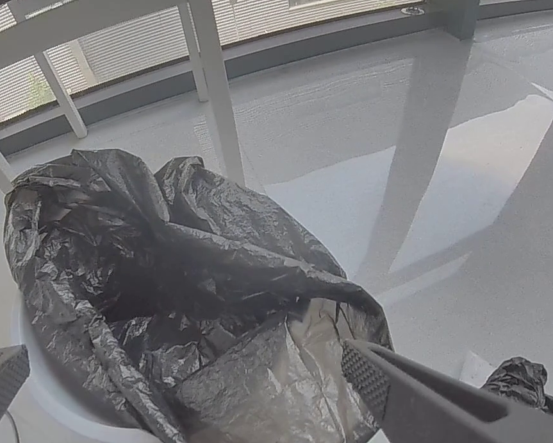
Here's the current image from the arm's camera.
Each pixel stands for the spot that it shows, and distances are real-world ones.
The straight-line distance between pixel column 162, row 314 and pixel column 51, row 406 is 0.113m.
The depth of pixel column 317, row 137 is 0.684m.
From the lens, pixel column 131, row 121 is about 0.750m away.
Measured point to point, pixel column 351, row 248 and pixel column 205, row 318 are 0.327m apart.
